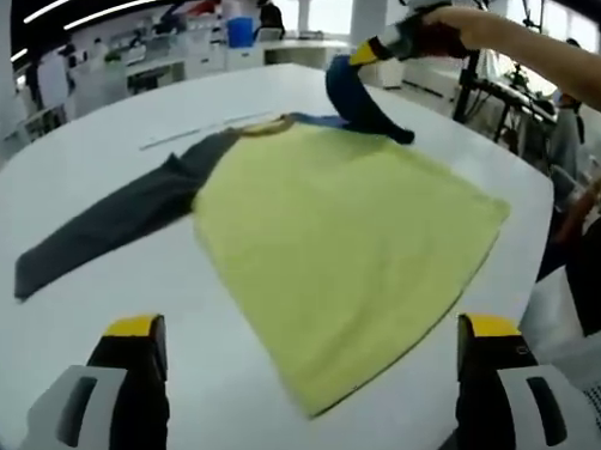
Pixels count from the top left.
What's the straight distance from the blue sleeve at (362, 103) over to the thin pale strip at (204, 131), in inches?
Approx. 12 inches

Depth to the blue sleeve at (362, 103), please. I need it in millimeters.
Approx. 369 millimeters

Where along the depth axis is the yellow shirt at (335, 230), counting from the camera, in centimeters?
Approx. 26 centimeters

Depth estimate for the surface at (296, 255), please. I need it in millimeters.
Approx. 235 millimeters

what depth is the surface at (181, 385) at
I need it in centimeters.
Approx. 14 centimeters

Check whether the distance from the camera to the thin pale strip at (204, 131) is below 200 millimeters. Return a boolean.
False

